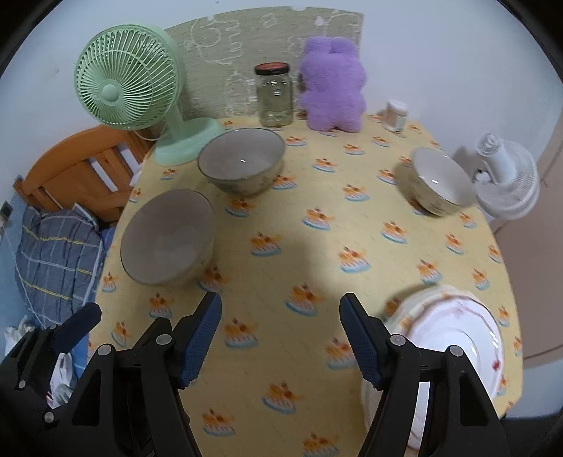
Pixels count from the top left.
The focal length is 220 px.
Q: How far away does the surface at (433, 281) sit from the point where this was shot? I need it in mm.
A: 241 mm
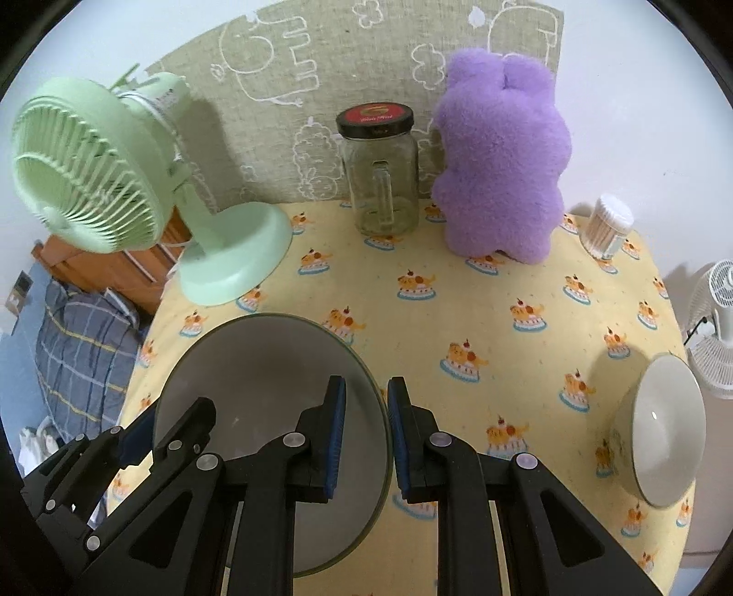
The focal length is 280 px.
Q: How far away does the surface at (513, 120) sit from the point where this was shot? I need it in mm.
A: 173 mm
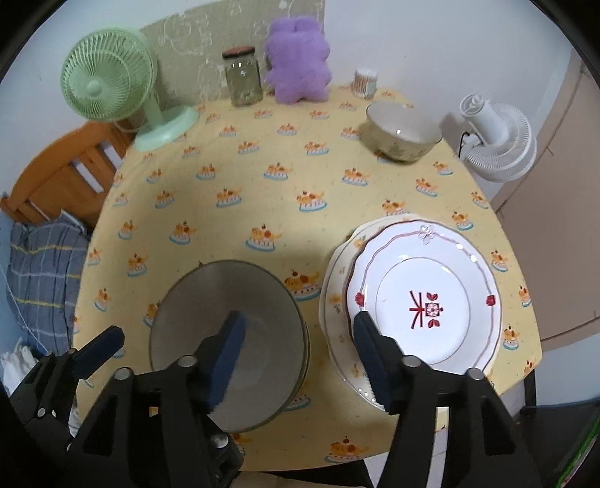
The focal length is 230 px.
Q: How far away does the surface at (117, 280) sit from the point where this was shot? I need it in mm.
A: 258 mm
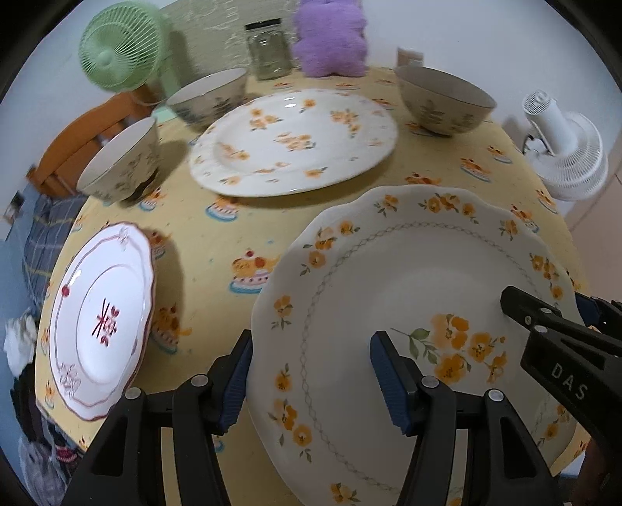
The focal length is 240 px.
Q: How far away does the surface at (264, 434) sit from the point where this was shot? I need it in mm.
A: 86 mm
